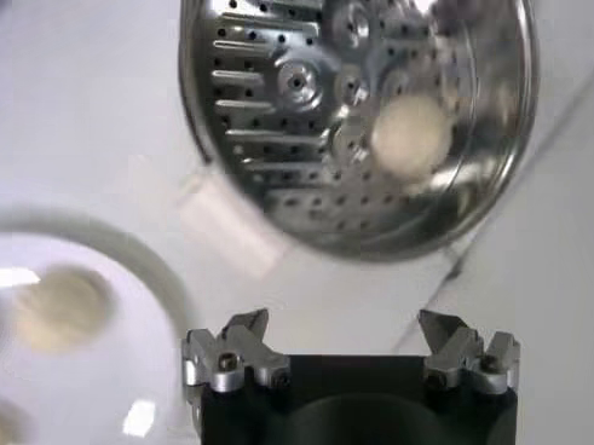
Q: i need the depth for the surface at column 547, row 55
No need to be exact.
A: Roughly 61 centimetres.
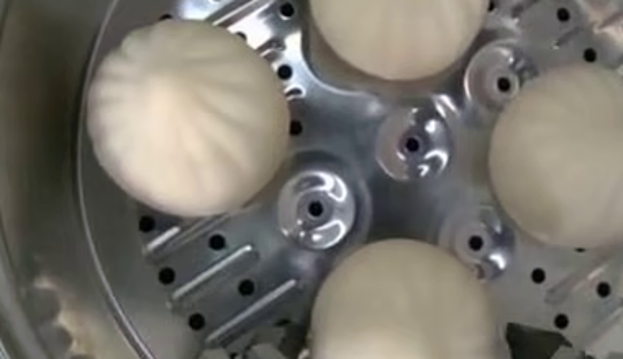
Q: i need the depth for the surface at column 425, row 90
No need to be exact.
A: Roughly 24 centimetres.
